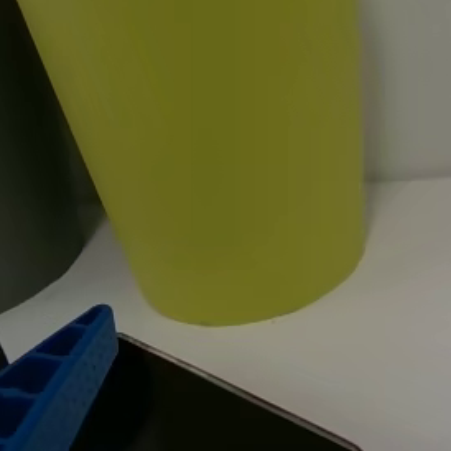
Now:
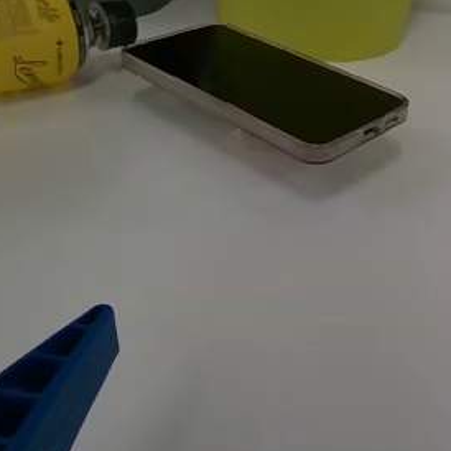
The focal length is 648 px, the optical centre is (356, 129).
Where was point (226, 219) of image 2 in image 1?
out of view
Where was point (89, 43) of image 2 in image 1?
out of view
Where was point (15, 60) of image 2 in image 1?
out of view
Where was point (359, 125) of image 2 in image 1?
out of view
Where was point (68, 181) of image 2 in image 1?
out of view
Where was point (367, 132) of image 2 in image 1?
out of view
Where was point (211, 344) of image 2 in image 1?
out of view
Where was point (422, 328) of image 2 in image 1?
out of view
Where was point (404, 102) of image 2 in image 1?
out of view
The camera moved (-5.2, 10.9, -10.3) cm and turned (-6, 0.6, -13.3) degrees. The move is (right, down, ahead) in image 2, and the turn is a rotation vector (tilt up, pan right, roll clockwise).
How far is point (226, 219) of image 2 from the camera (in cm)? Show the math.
Same point in image 1: out of view, so can't triangulate
Depth ~ 30.9 cm
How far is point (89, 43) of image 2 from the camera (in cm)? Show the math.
Same point in image 1: out of view, so can't triangulate
Depth ~ 41.8 cm
